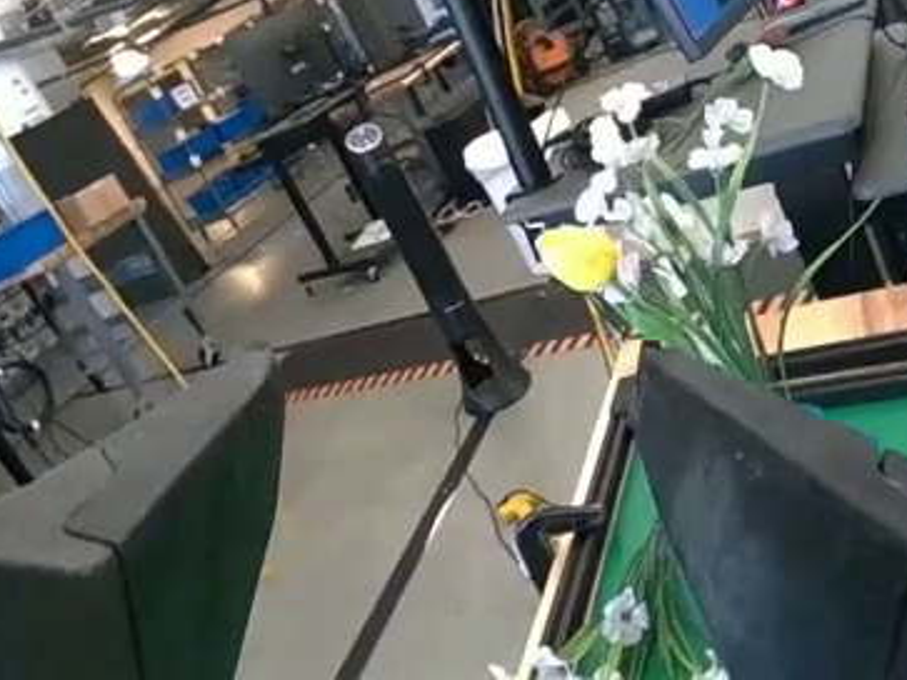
Which way is the artificial flower at [575, 251] from the fingertips, left or right, and how far?
Answer: 8.8 centimeters to the right
If the hand keeps moving straight where it points, how far until the fingertips are level with the artificial flower at [575, 251]?
Answer: 31.2 centimeters
